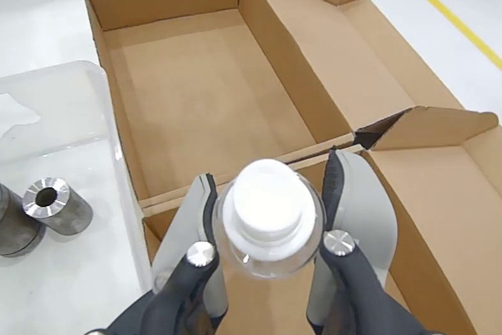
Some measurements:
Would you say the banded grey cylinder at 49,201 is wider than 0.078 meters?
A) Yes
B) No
B) No
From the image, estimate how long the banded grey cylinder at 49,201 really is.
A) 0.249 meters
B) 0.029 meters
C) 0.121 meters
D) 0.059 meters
D) 0.059 meters
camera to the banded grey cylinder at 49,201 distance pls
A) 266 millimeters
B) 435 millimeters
A) 266 millimeters
